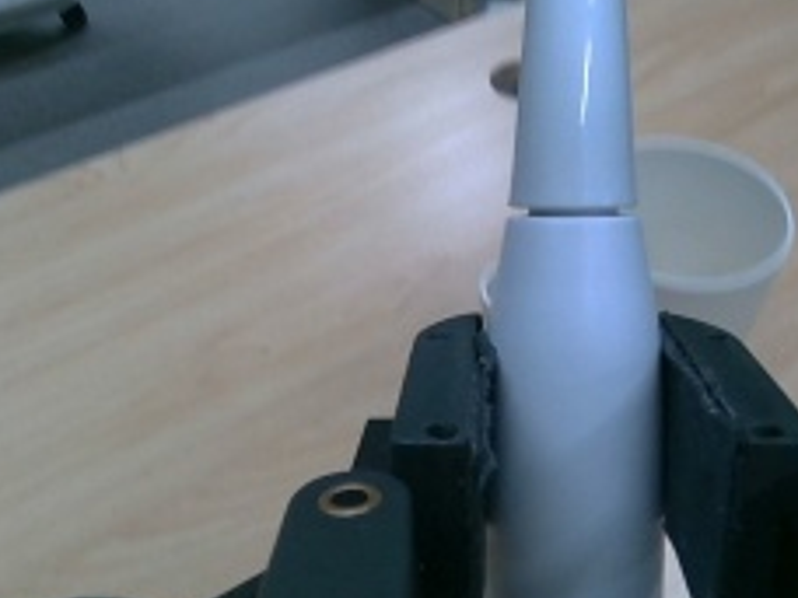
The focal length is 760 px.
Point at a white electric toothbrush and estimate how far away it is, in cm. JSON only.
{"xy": [575, 326], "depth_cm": 9.2}
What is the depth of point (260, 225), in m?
0.392
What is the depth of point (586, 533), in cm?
9.4
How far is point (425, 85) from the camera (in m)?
0.476
